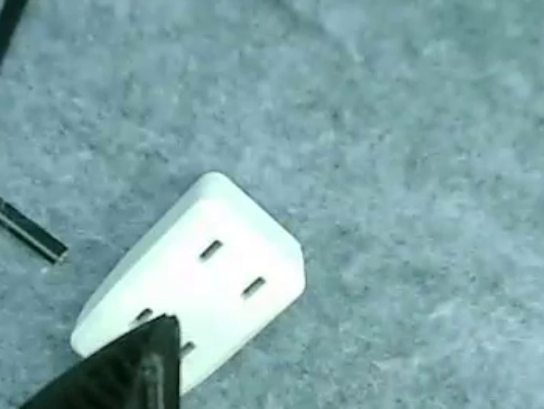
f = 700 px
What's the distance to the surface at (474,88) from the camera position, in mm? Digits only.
153
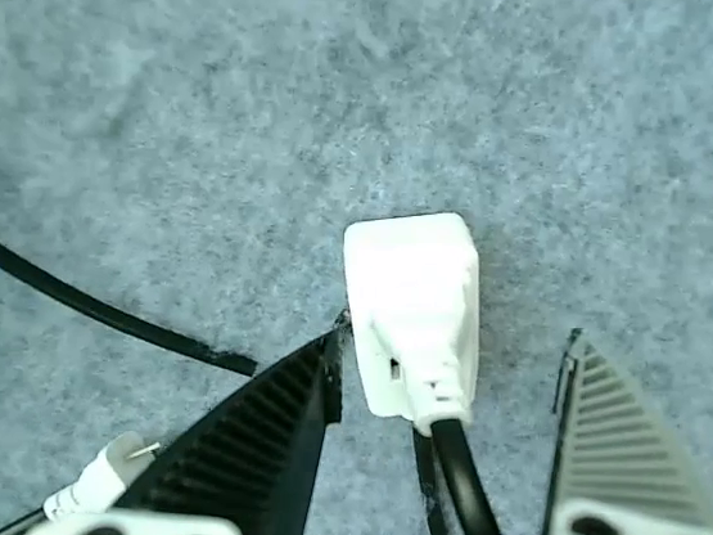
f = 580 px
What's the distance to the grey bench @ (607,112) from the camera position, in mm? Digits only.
131
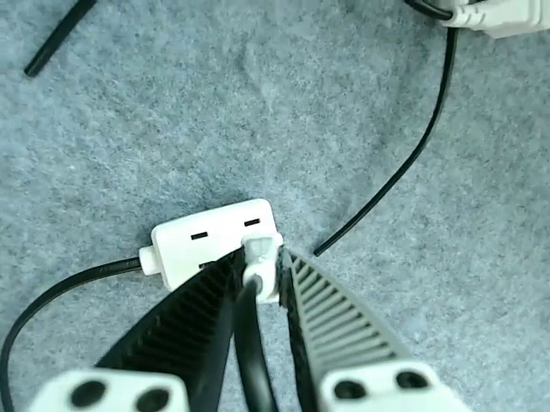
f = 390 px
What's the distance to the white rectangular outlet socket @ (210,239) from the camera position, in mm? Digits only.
153
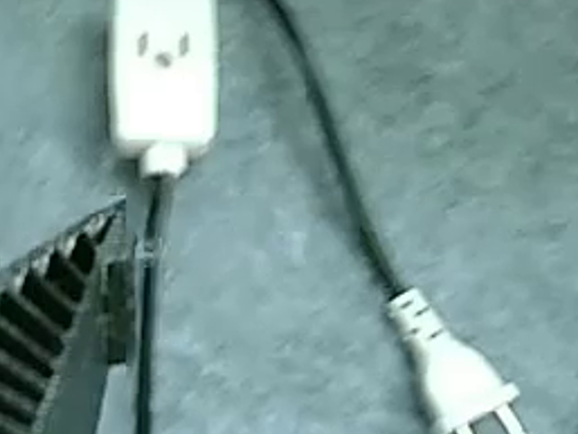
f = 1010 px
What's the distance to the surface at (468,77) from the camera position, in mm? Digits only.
319
